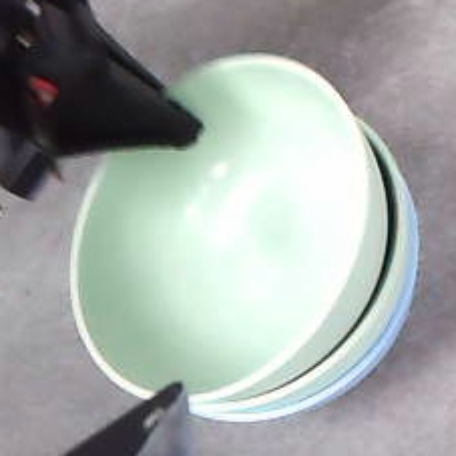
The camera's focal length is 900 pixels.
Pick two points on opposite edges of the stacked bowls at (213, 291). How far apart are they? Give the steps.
Actual size ≈ 13.3 cm
Edge pixels: (123, 389), (366, 127)
Apparent size = √((366 − 123)² + (389 − 127)²) = 357 px
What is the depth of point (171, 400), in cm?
11.9
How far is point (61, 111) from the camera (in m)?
0.333
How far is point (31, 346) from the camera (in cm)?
44.4
